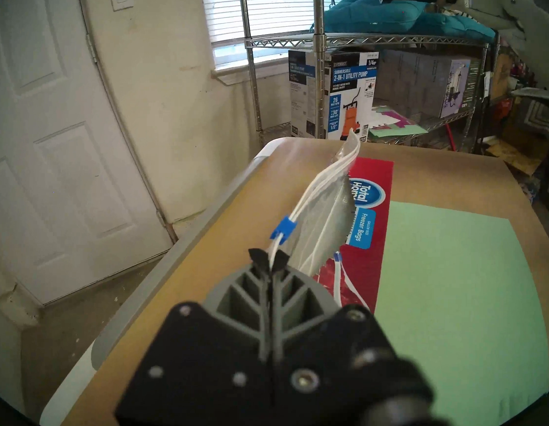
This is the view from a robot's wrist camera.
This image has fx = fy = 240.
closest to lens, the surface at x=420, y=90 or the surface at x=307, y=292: The surface at x=307, y=292.
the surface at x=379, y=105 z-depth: 118.0 cm.
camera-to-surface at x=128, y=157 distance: 94.3 cm.
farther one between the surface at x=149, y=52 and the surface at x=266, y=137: The surface at x=266, y=137.
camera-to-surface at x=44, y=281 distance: 99.5 cm.
